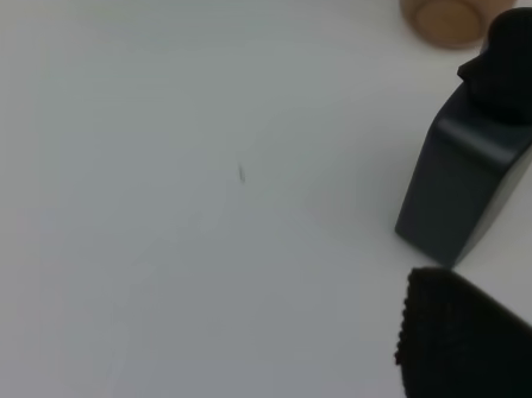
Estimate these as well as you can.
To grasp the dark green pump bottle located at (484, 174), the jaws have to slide right.
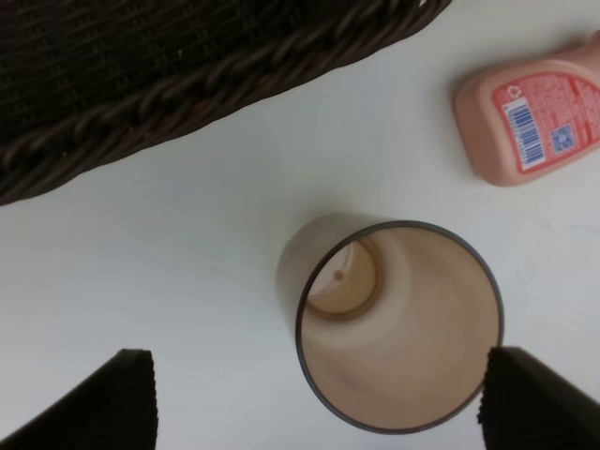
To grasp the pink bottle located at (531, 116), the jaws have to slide right.
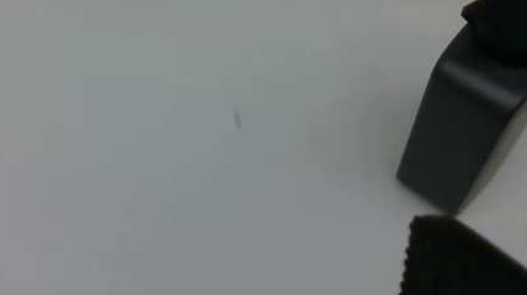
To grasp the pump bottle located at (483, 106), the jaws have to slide right.
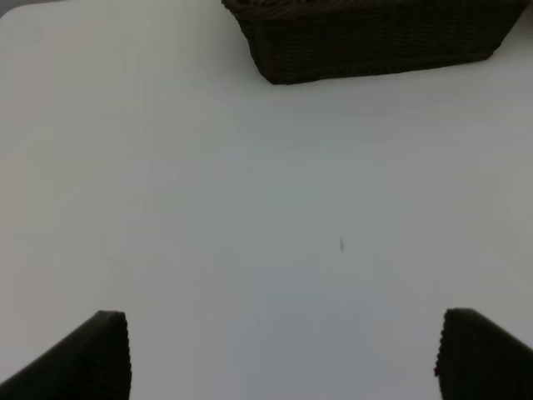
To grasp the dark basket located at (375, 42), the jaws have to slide right.
